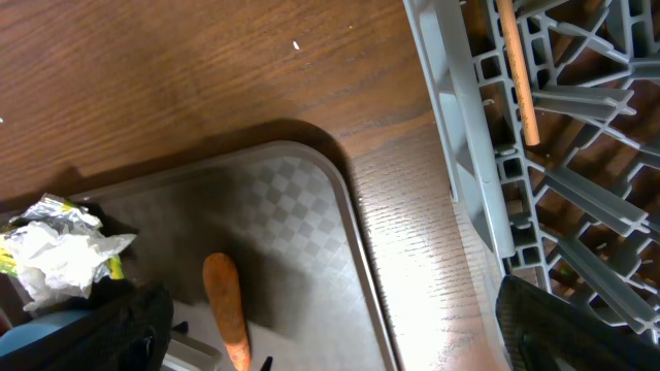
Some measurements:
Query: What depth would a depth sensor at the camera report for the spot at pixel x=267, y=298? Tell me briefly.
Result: 30.9 cm, roughly.
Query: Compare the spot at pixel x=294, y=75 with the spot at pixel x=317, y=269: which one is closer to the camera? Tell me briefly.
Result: The spot at pixel x=294, y=75 is closer to the camera.
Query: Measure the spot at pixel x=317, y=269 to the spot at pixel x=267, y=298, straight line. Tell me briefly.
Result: It comes to 5.9 cm.
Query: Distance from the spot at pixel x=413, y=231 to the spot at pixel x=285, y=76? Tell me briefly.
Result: My estimate is 15.5 cm.
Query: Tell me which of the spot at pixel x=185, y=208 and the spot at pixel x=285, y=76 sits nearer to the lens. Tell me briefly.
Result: The spot at pixel x=285, y=76 is the nearer one.
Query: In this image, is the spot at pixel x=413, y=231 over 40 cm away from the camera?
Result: No
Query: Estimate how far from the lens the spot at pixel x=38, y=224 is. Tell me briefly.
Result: The camera is 29.8 cm from the spot at pixel x=38, y=224.
